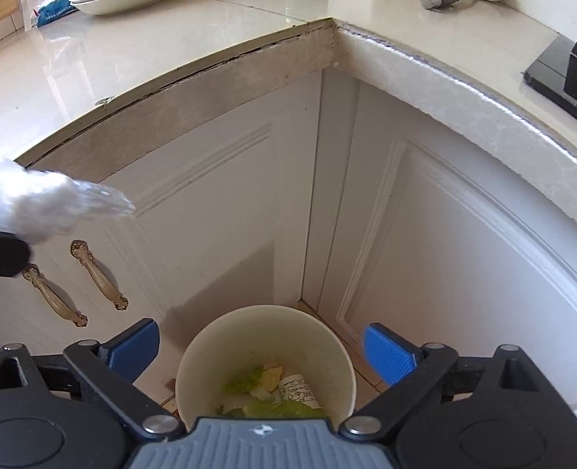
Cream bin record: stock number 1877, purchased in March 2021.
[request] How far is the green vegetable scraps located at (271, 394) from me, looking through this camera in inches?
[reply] 24.4 inches
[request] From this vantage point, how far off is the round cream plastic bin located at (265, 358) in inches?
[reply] 25.2 inches
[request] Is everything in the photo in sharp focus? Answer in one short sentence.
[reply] No, the white object at the left edge is blurred, while the cabinets and bin are fairly clear.
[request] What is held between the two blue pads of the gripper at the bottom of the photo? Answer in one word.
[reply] Nothing
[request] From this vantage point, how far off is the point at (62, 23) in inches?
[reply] 14.2 inches
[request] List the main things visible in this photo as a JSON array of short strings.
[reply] ["countertop", "white cabinet doors", "ornate metal cabinet handles", "round cream bin", "scraps inside the bin", "black gripper with blue pads", "blurry white object", "tiled floor"]
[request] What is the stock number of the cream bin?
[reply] The stock number of the cream bin is 1877.
